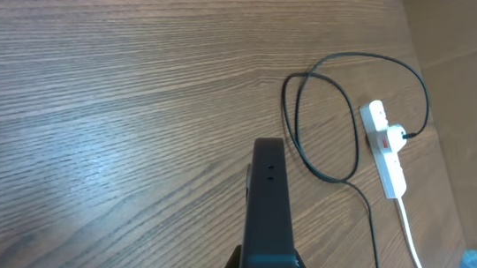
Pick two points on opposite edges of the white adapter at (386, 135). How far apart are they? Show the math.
Real size ≈ 20.4 cm
Opposite edges: (376, 101), (404, 192)
Size in pixels = √((404 - 376)² + (192 - 101)²) = 95 px
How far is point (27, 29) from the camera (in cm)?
24.2
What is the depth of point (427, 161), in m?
0.795
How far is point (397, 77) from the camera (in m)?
0.734
